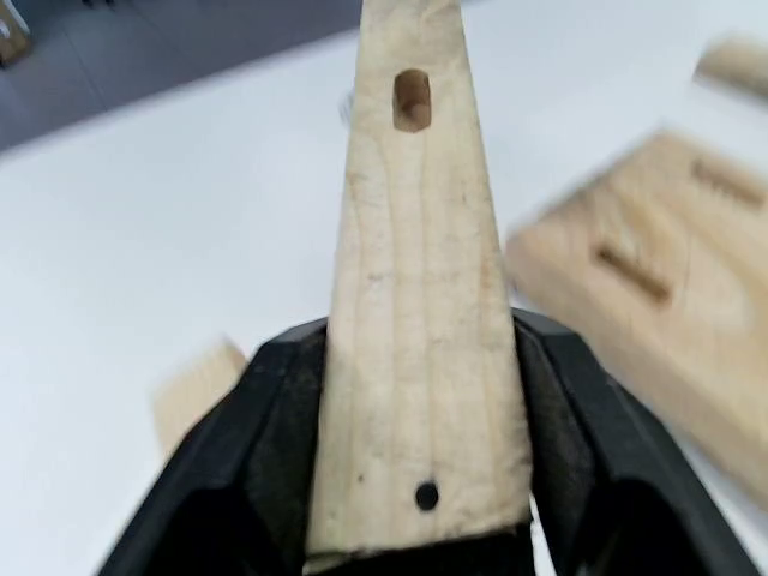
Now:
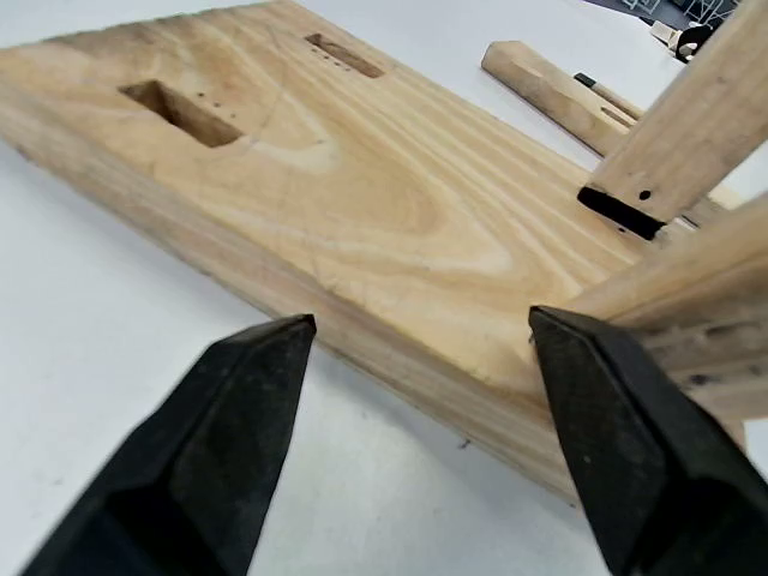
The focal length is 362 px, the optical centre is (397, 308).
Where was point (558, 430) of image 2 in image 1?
on the gripper
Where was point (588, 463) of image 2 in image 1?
on the gripper
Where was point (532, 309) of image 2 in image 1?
out of view
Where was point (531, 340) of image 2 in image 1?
out of view
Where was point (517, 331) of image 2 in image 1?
out of view
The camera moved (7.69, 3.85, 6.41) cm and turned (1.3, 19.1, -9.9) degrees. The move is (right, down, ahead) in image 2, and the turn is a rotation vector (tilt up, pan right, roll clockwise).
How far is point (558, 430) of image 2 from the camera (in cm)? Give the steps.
Match in image 1: it moves with the camera, so can't triangulate
Estimated depth ≈ 8.0 cm
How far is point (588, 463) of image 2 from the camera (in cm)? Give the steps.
Match in image 1: it moves with the camera, so can't triangulate
Estimated depth ≈ 6.8 cm
